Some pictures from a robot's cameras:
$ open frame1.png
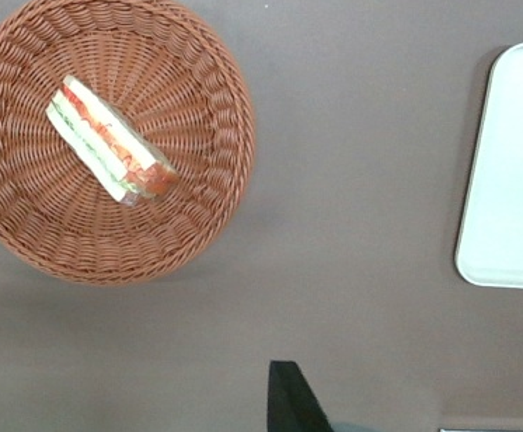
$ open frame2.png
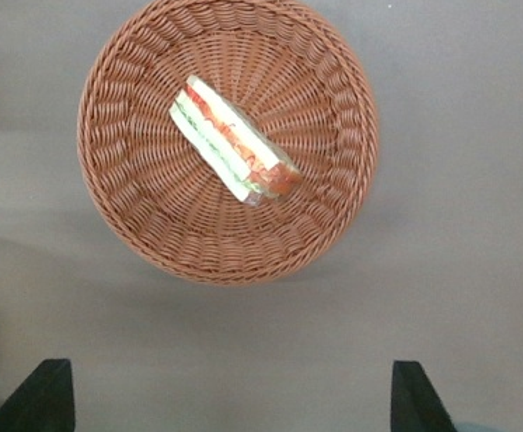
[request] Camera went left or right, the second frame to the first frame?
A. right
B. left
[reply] A
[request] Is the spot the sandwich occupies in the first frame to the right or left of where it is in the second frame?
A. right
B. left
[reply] B
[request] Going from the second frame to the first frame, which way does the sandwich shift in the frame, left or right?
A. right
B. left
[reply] B
